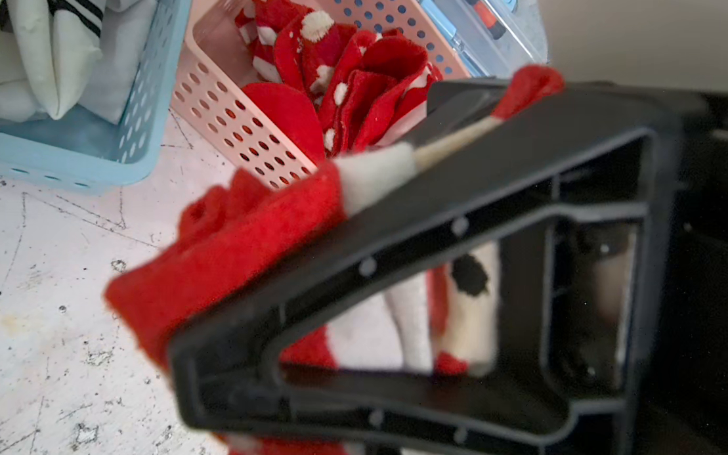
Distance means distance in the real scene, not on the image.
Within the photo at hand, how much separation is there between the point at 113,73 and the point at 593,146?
0.954ft

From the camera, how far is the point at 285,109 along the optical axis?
28.3 cm

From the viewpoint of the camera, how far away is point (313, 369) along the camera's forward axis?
7.6 centimetres

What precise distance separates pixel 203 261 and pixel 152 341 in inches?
0.51

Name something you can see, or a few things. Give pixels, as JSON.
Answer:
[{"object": "blue basket", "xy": [142, 88]}]

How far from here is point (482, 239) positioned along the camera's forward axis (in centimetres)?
6.7

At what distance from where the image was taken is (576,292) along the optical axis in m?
0.079

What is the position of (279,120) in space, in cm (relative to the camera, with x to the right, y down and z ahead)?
(-5.6, -6.6, 28.3)

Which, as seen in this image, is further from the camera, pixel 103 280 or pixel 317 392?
pixel 103 280

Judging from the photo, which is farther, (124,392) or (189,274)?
(124,392)

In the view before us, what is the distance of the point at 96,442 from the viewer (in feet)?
0.851

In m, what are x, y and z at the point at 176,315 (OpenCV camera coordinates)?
(-0.027, 0.012, 0.065)

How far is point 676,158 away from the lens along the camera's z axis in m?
0.066

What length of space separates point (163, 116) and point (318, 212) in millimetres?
187

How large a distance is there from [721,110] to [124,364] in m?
0.302

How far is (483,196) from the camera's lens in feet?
0.208

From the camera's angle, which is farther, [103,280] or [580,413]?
[103,280]

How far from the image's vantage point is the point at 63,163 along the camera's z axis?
192 mm
